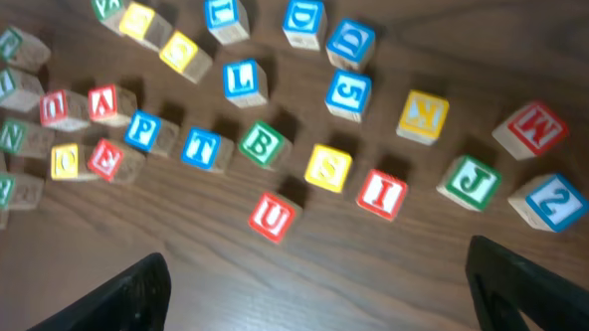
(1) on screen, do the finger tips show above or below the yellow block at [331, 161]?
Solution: below
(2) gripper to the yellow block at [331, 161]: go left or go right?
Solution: right
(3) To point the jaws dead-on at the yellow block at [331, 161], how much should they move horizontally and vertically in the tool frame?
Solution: right by 0.018 meters, then down by 0.038 meters
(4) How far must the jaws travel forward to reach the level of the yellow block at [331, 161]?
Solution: roughly 0.156 meters
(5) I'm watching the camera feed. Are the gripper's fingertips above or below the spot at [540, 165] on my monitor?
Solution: below
